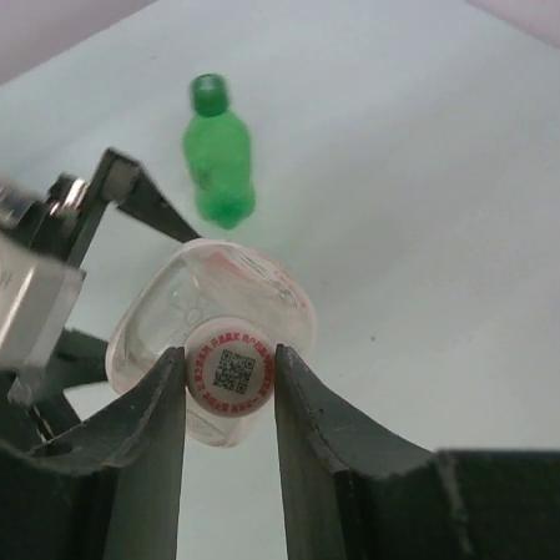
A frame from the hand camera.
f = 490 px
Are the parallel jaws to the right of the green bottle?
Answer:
Yes.
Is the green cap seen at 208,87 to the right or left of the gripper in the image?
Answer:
Left.
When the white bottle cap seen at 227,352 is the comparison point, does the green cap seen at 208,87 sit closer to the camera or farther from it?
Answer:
Farther.
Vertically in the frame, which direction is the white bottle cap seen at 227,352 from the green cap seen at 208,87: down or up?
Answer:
Down.
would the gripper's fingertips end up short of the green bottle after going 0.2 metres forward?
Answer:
Yes.
